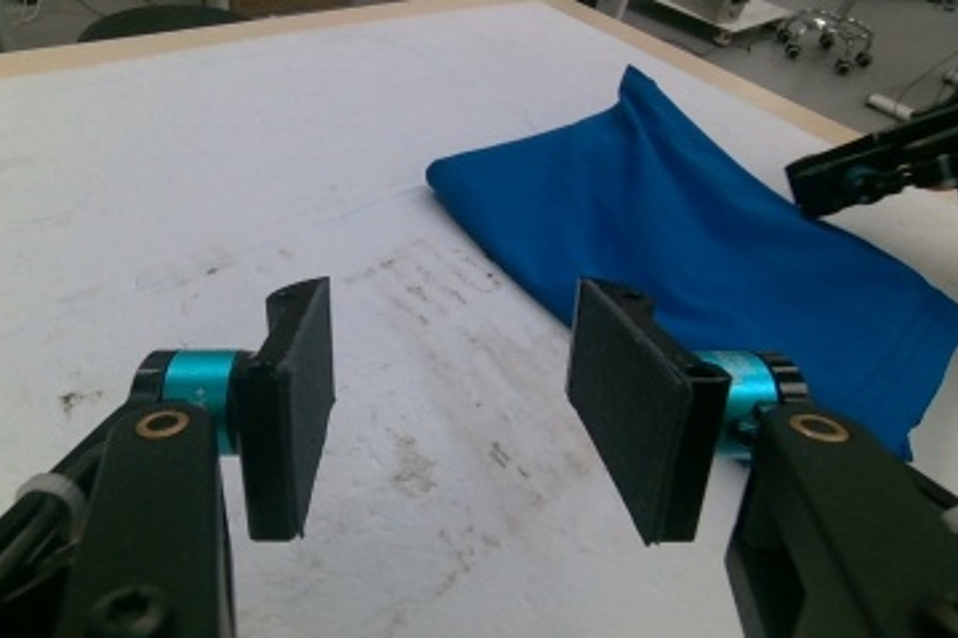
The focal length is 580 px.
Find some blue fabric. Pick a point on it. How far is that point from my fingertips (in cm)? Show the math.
Where the fingertips would meet: pixel (453, 329), depth ≈ 11.2 cm
Blue fabric: pixel (616, 200), depth ≈ 29.8 cm
Ahead = object depth - fingertip depth = 29.8 - 11.2 = 18.6 cm
Right of the fingertips ≈ 10.1 cm
Down from the fingertips ≈ -6.3 cm
Straight-line distance = sqrt(ahead^2 + right^2 + down^2) = sqrt(18.6^2 + 10.1^2 + (-6.3)^2) = 22.1 cm
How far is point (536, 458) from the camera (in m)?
0.200
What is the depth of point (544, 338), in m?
0.240
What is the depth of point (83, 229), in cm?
25.1
